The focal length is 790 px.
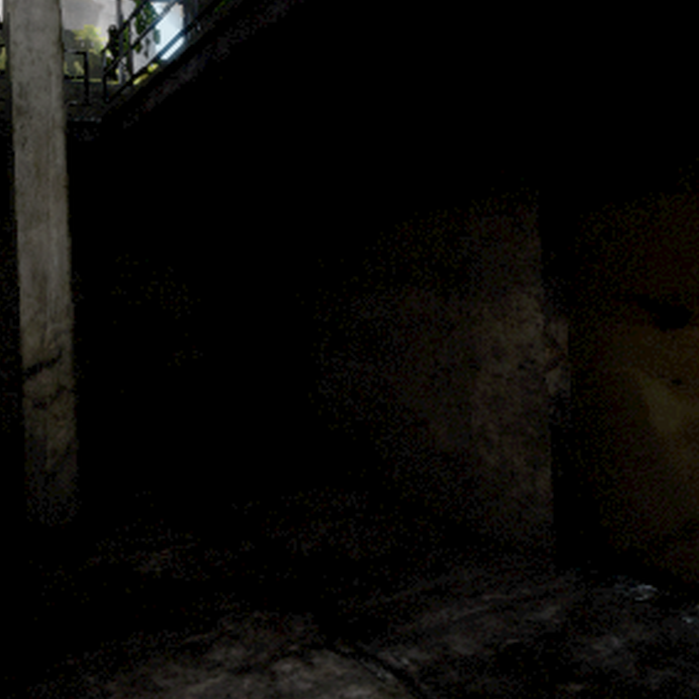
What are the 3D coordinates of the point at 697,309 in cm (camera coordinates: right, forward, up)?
(235, 530, 29)

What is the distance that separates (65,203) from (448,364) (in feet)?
12.8

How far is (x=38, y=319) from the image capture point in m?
7.40

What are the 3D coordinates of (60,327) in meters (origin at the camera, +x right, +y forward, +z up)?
(-2.71, 7.51, 0.26)

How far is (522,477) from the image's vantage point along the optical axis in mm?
6603

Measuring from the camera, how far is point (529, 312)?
6292mm

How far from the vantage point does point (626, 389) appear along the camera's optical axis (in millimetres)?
5933

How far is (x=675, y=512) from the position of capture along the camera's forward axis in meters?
5.69

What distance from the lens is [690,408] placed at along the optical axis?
17.9 feet

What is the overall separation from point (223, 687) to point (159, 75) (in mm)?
4414

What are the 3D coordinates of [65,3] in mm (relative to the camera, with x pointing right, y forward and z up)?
(-26919, 71639, 32961)

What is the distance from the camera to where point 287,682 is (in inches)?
191

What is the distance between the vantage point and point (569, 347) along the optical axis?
20.7ft

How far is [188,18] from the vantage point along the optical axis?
10.8 m
